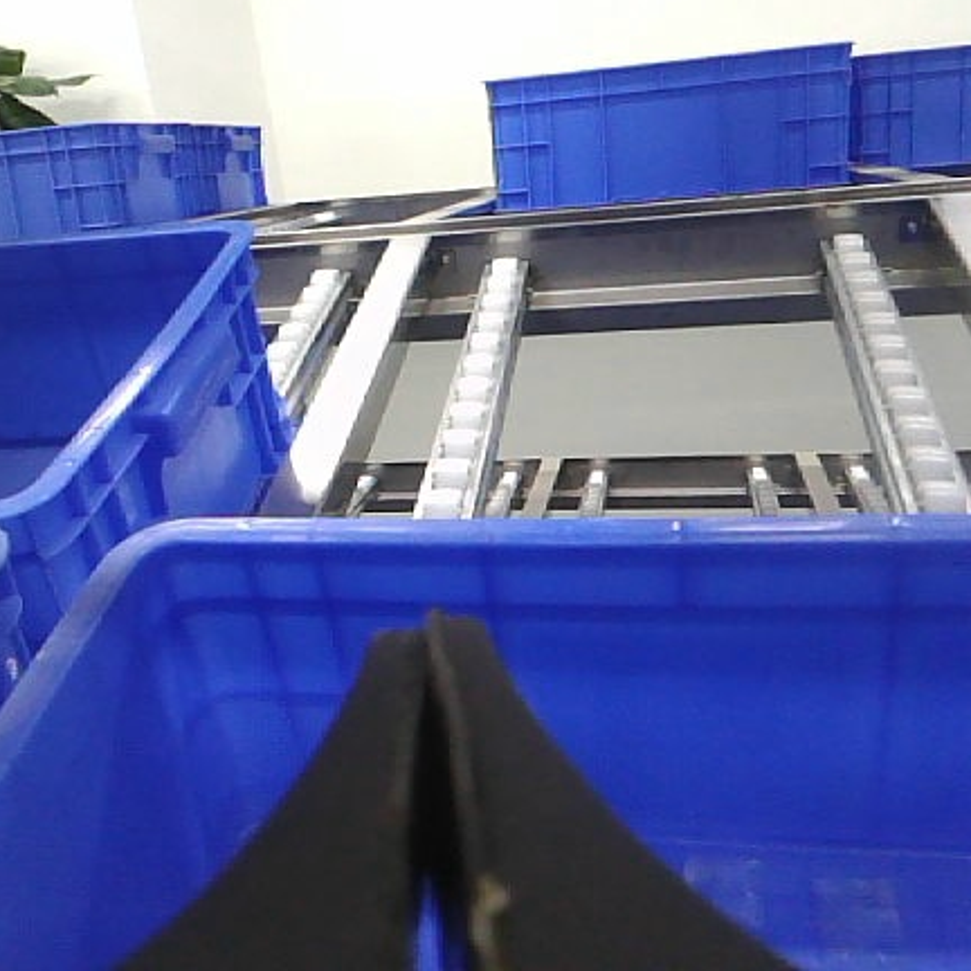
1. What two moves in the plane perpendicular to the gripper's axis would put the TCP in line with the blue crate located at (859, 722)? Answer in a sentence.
Aligning the claw with the blue crate located at (859, 722) in the gripper's own frame takes 6.3 in right and 6.8 in down.
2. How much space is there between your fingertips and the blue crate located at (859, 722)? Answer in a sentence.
The Euclidean distance from the gripper fingertips to the blue crate located at (859, 722) is 13.0 in.
